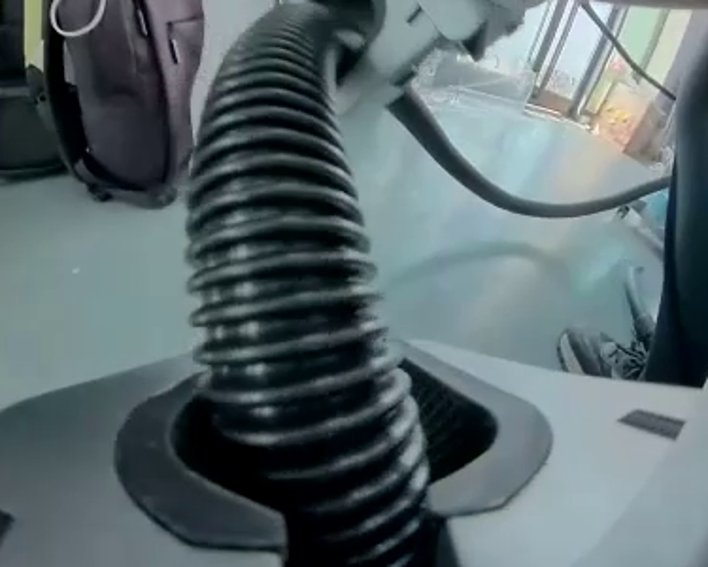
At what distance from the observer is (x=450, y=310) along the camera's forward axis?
1.492 ft

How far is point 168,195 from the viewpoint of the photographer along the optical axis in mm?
425

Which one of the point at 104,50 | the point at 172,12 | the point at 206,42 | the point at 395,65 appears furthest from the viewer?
the point at 206,42

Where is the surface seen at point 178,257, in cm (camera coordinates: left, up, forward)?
(26.1, 2.7, 38.2)

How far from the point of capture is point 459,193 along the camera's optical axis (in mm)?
659

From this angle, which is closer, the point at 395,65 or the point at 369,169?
the point at 395,65

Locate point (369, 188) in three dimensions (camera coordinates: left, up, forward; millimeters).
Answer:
(-35, 204, 589)

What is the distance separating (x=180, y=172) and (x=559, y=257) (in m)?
0.838

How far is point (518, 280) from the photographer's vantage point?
1.732 feet

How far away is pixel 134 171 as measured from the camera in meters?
0.383

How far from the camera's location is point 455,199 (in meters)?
0.644

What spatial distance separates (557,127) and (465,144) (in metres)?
1.171

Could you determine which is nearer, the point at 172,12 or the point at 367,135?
the point at 172,12

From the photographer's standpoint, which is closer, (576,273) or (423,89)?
(576,273)

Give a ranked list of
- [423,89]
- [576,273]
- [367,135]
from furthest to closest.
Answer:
[423,89] > [367,135] > [576,273]

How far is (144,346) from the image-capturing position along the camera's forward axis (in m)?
0.303

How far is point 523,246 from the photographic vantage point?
1.951 feet

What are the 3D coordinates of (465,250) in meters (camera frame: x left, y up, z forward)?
(-0.218, 0.058, 0.543)

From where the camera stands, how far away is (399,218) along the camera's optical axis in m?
0.556

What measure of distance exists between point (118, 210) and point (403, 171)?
626 millimetres

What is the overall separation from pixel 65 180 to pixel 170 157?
0.264 m

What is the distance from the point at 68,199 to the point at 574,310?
3.282 ft

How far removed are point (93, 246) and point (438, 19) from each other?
1.701 ft
